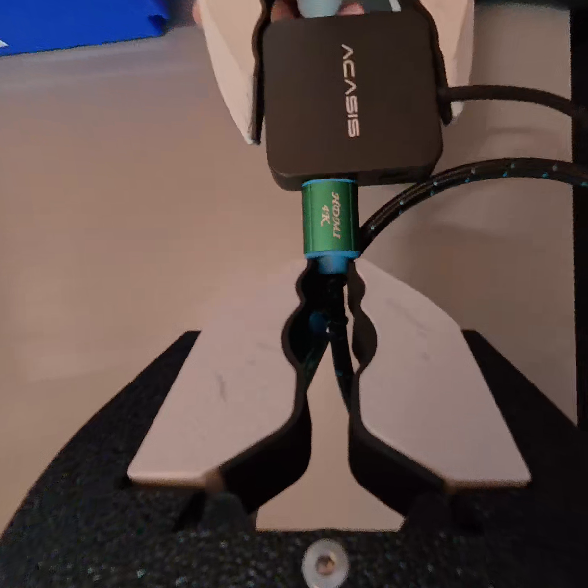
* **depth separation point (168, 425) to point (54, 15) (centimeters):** 20
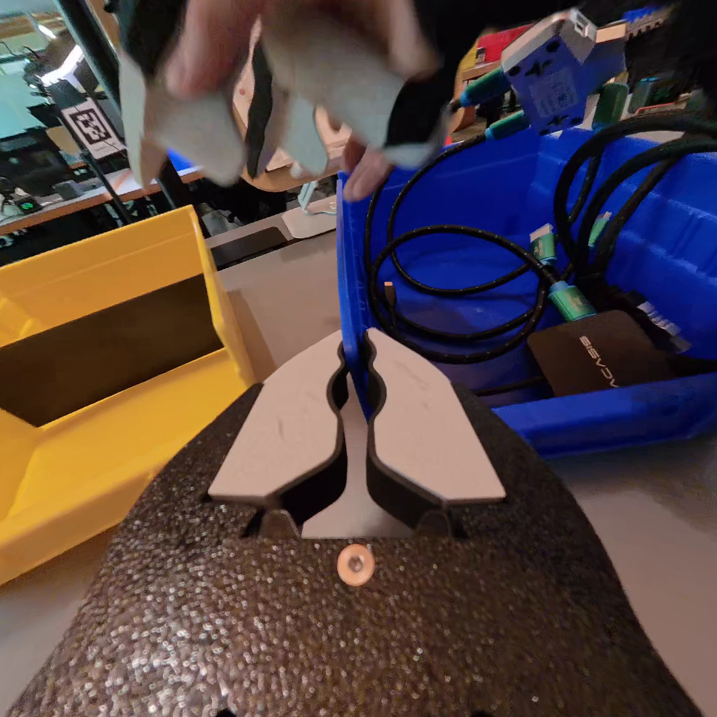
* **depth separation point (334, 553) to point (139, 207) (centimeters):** 171
